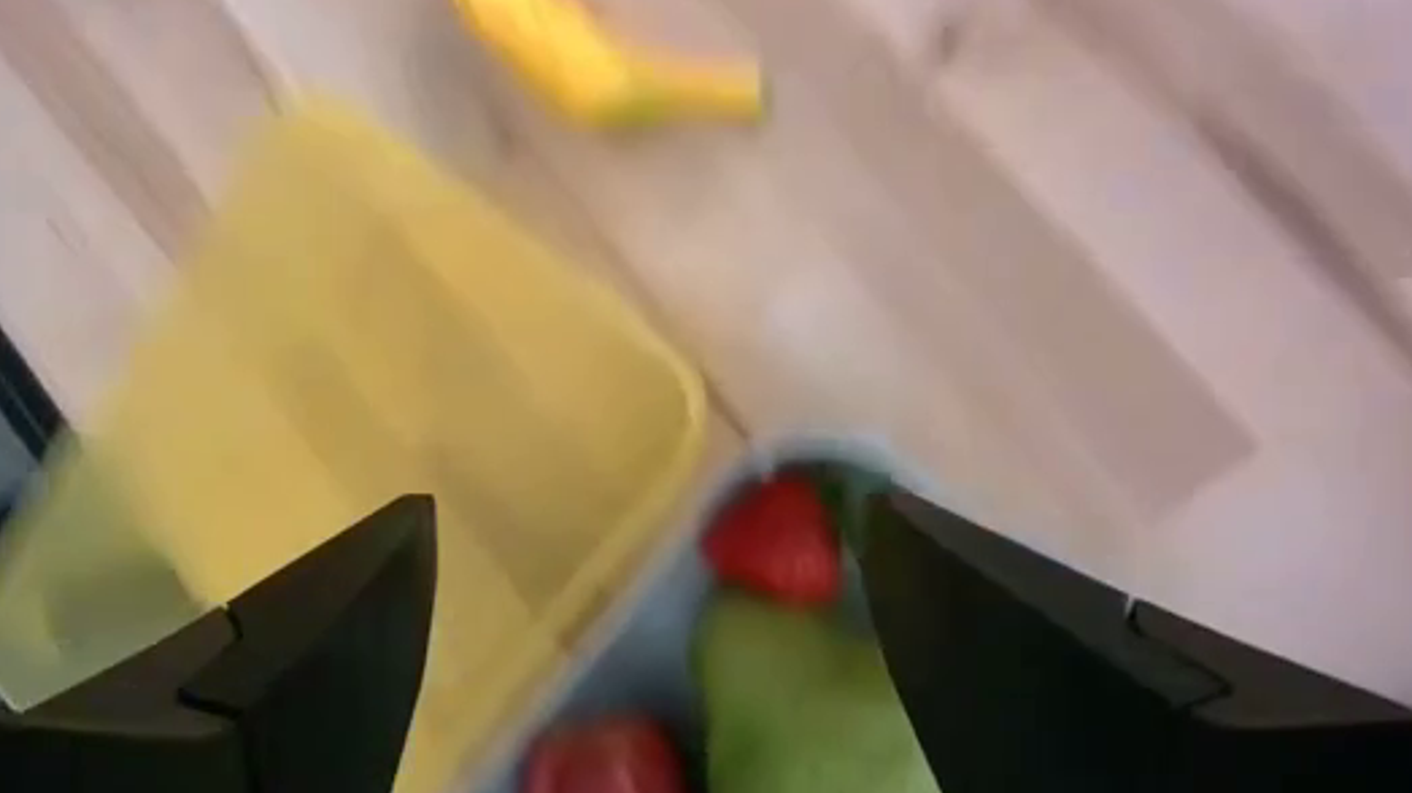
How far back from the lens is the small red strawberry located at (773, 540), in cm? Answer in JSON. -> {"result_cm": 21.5}
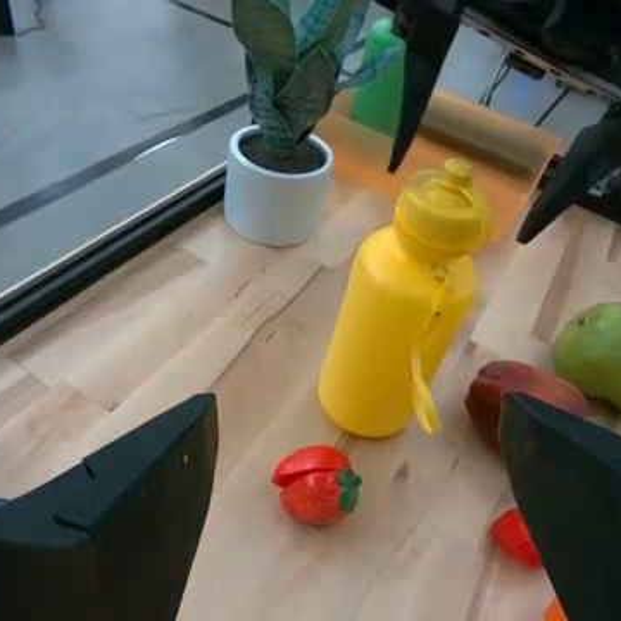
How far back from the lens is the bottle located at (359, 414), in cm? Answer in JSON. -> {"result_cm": 36.9}
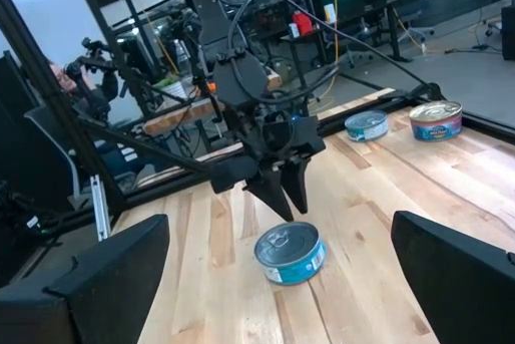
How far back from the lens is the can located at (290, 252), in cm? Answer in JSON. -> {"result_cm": 39.7}
